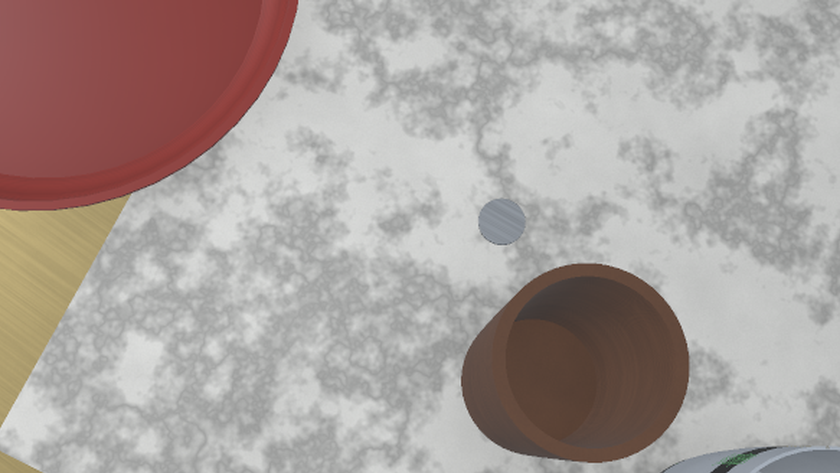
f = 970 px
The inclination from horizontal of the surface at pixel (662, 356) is 90°.
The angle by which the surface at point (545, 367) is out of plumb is 90°.
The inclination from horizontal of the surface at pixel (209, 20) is 0°.
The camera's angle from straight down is 13°.
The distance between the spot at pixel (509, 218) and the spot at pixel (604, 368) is 8.4 cm.
